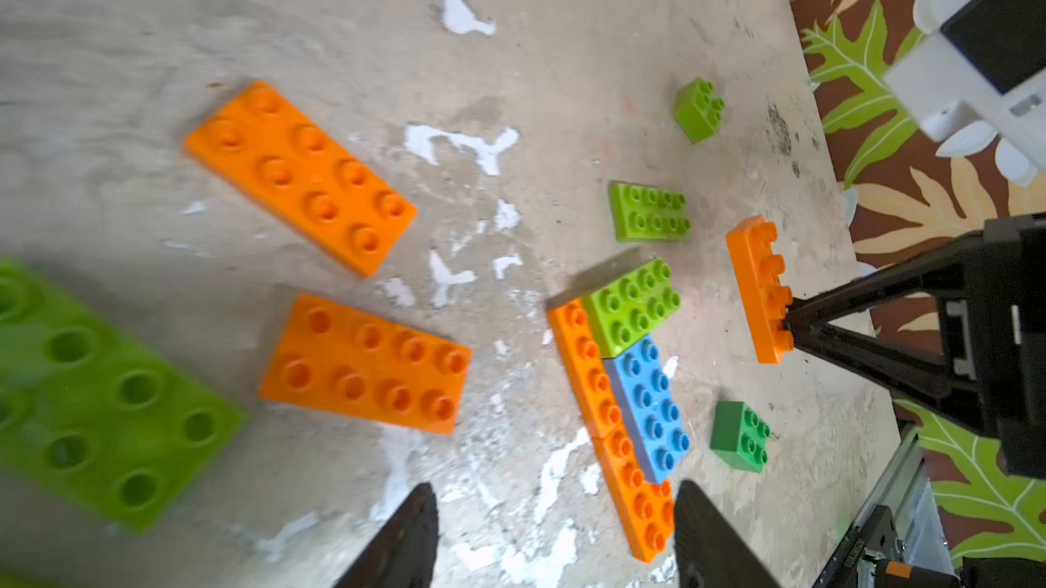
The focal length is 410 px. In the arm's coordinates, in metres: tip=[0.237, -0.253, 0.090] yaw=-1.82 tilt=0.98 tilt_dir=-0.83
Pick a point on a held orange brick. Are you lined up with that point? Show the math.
Held orange brick: pixel (761, 288)
Where the gripper would land if lowered straight down: (426, 469)
Gap right in the picture: about 0.128 m
Gap up in the picture: about 0.072 m
Picture right, in the arm's axes = (cos(yaw), sin(yaw)) = (cos(-1.82), sin(-1.82)) = (-0.247, -0.969)
Picture up, in the arm's axes = (-sin(yaw), cos(yaw)) = (0.969, -0.247)
Move = gap right * picture right + gap up * picture up = 0.128 * (-0.247, -0.969) + 0.072 * (0.969, -0.247) = (0.038, -0.142) m
Goal = tip + move = (0.237, -0.253) + (0.038, -0.142) = (0.275, -0.395) m
Distance to move = sqrt(0.038^2 + (-0.142)^2) = 0.147 m
Lined up (within 0.02 m)? 0.147 >= 0.02, so no
